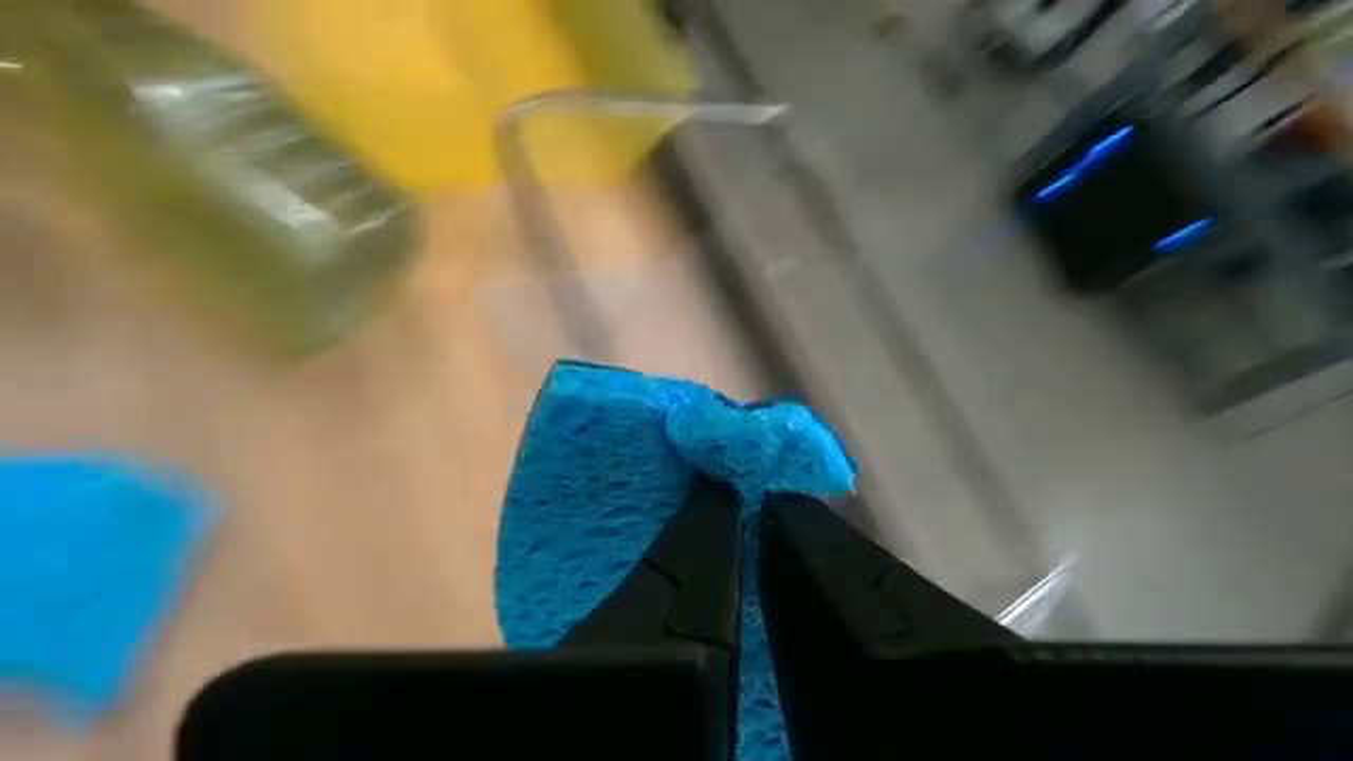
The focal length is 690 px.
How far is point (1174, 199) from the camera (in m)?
2.188
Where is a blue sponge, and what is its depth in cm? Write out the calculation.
Position in the image: (106, 518)
Endpoints: (104, 459), (104, 711)
Size in pixels = 711 - 459 = 252 px
Physical size ~ 7.1 cm
Depth = focal length * physical size / size in pixels = 690 * 7.1 / 252 = 19.4 cm
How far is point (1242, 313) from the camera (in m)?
2.574
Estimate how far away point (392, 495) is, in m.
0.255
